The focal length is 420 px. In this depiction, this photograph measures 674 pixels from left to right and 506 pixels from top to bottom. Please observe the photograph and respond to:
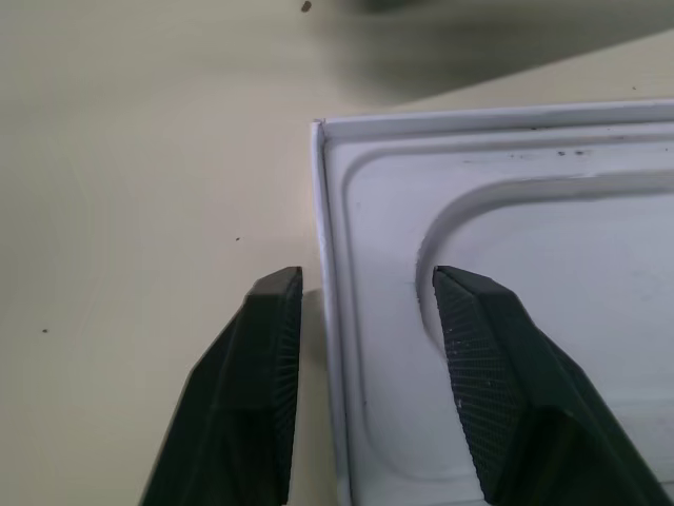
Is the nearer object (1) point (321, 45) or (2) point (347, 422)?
(2) point (347, 422)

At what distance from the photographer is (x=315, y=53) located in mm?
145

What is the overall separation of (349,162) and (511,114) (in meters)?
0.047

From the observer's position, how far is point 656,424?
9.3 centimetres

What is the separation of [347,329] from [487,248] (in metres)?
0.045

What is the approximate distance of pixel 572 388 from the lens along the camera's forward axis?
0.060 m

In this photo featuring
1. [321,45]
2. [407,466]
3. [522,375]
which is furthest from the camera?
[321,45]

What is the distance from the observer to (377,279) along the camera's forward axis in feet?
0.332

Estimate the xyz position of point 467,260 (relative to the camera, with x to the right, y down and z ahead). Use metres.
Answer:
(0.036, 0.002, 0.110)

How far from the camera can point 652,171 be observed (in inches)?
4.40

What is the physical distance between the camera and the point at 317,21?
0.490 ft

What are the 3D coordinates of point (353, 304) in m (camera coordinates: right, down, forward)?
(0.005, 0.012, 0.099)

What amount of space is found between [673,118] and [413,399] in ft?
0.341

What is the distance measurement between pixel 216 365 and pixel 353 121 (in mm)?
72

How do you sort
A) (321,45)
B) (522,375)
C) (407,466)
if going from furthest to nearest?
1. (321,45)
2. (407,466)
3. (522,375)

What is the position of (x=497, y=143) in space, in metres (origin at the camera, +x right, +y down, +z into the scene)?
(0.045, -0.030, 0.113)

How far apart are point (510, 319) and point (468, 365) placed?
0.040ft

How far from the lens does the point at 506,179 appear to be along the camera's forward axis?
0.111 metres

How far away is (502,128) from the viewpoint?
11.4 cm

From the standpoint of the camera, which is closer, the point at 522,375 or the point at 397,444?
the point at 522,375

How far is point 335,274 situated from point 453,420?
0.042 meters

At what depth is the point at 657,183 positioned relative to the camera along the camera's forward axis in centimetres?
11.5

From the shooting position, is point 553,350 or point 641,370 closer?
point 553,350
